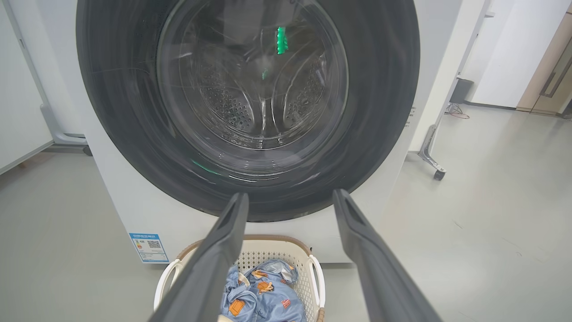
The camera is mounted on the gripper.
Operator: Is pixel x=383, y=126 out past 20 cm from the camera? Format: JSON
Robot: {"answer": true}
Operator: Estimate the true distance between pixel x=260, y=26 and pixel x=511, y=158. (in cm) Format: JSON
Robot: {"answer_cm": 184.0}
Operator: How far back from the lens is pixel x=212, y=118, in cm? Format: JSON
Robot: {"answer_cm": 41.0}
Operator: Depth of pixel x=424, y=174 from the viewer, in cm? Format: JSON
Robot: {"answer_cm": 111.3}
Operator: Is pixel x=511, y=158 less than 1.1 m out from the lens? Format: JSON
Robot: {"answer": false}
